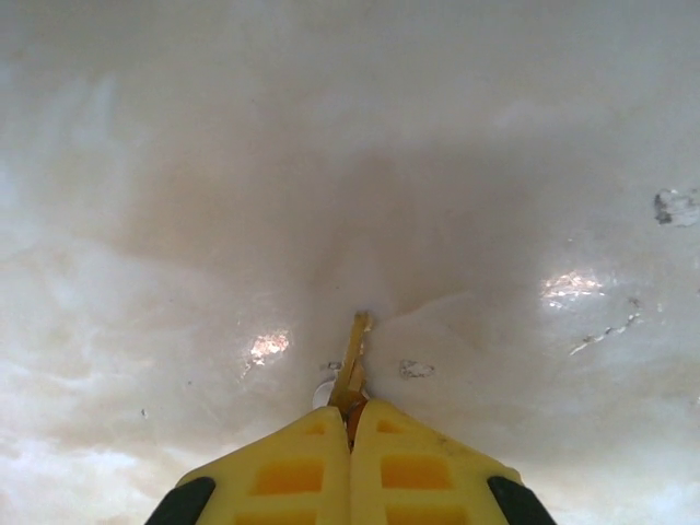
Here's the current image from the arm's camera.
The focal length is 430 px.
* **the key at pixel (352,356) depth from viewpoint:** 9 centimeters
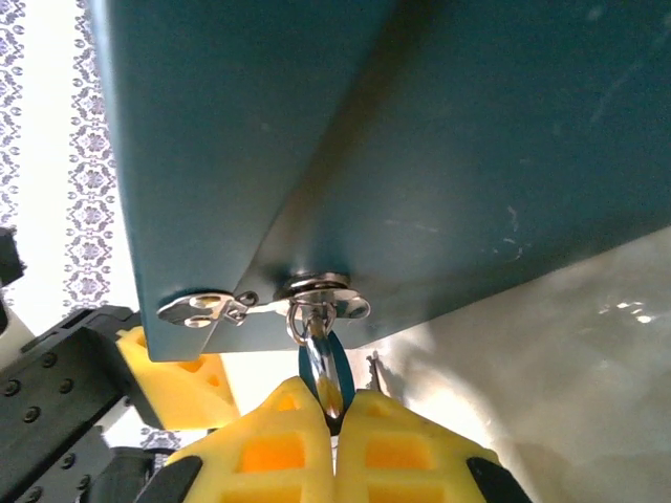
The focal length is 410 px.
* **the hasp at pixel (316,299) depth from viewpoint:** 9 centimeters
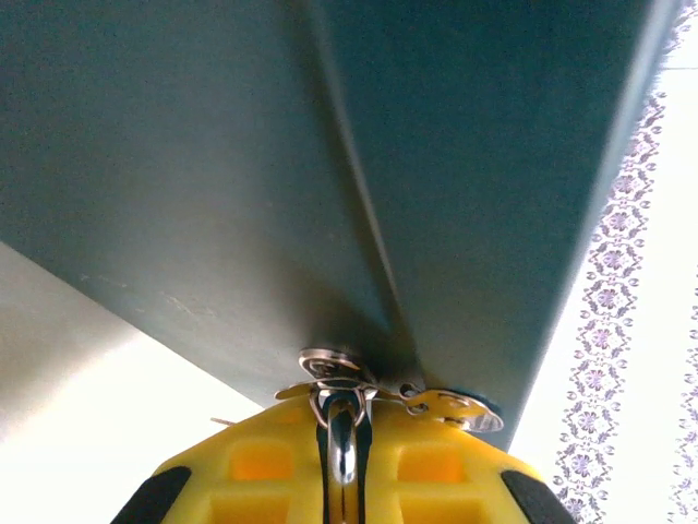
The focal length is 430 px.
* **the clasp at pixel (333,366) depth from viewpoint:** 8 centimeters
